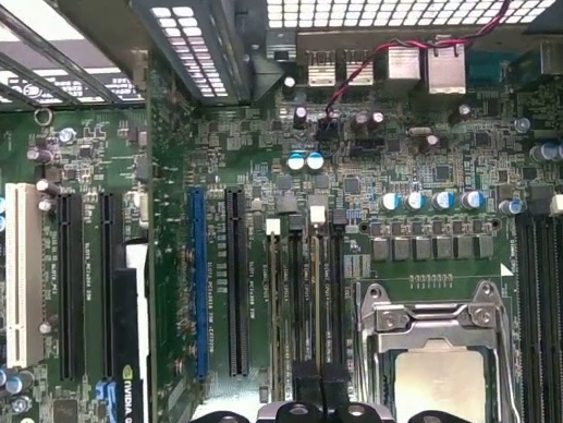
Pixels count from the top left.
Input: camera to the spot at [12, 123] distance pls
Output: 21.9 cm
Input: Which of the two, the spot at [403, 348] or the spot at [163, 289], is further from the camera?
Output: the spot at [403, 348]
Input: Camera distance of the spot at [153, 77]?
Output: 15.1 cm
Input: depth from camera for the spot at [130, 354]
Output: 14.5 cm
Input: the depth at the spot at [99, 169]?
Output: 21.8 cm
